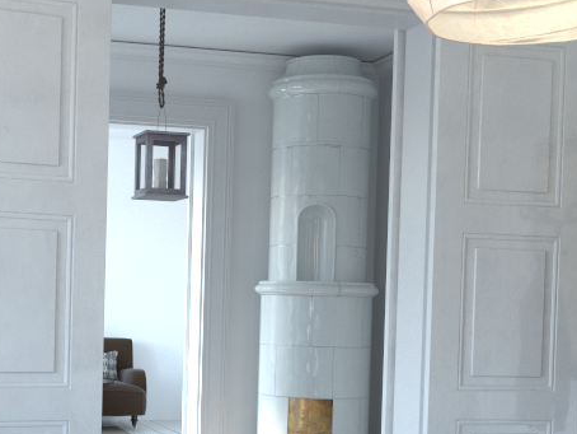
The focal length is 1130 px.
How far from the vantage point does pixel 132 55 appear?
7194 millimetres

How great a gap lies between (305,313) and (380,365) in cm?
90

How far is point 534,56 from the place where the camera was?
4620mm

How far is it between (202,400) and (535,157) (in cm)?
333

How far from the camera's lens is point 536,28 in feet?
5.89

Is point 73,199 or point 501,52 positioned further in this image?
point 501,52

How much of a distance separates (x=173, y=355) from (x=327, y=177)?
4743 mm

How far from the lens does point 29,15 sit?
152 inches

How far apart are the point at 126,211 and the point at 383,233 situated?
420 cm

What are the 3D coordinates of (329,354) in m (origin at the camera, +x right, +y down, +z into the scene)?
(0.25, 0.84, 6.91)

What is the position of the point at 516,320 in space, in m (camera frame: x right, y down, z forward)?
(0.88, 0.41, 4.52)

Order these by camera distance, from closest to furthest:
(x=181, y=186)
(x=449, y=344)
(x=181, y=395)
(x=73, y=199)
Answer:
(x=73, y=199) < (x=449, y=344) < (x=181, y=186) < (x=181, y=395)

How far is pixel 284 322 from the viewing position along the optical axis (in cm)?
698

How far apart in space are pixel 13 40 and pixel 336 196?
3.48m

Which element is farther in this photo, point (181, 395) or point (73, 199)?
point (181, 395)

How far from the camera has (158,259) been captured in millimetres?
11292

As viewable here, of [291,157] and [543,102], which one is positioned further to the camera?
[291,157]

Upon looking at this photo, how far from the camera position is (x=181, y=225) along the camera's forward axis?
449 inches

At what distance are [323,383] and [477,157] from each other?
108 inches

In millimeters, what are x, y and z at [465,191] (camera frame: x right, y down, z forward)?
(670, -90, 4472)

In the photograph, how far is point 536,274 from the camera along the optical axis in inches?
179

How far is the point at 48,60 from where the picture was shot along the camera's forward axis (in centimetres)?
389

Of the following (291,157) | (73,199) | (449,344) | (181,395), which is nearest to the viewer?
(73,199)
